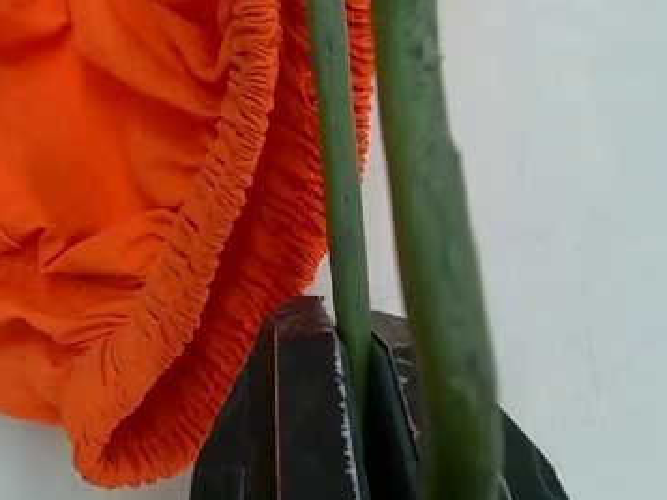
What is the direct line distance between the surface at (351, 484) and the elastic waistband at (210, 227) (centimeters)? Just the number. 5.7
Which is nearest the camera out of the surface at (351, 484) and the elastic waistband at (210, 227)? surface at (351, 484)
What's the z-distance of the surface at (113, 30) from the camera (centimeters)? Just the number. 14.8
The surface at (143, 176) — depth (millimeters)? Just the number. 142
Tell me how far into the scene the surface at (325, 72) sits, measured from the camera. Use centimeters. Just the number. 7.9
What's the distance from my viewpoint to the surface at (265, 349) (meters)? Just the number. 0.075
